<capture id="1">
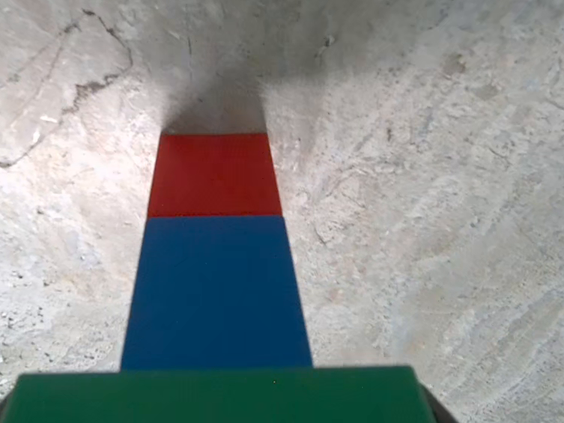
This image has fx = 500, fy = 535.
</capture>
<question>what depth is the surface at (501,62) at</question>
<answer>Around 147 millimeters.</answer>
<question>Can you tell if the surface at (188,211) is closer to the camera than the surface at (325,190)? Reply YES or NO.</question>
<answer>YES</answer>
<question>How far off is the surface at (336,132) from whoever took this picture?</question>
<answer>I'd say 152 millimeters.</answer>
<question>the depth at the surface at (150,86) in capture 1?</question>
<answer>It's about 136 millimeters away.</answer>
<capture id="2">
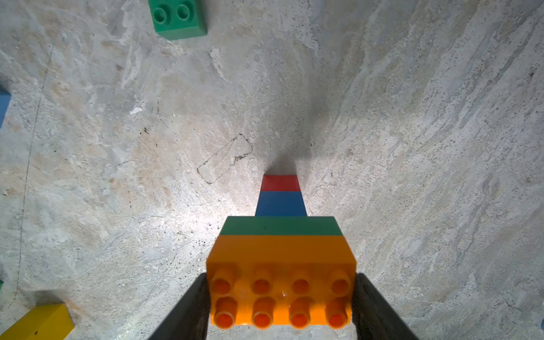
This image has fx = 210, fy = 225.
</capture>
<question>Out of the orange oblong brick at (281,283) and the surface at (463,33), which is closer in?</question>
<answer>Pretty sure it's the orange oblong brick at (281,283).</answer>
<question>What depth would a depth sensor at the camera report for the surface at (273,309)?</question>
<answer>Estimated at 92 millimeters.</answer>
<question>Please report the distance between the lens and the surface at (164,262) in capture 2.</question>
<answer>The surface at (164,262) in capture 2 sits about 223 millimeters away.</answer>
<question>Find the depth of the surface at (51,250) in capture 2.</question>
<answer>About 219 millimeters.</answer>
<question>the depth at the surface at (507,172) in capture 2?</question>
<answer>Maybe 198 millimeters.</answer>
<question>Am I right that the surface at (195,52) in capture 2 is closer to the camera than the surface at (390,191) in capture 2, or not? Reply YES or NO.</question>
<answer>YES</answer>
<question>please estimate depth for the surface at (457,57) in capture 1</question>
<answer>Maybe 145 millimeters.</answer>
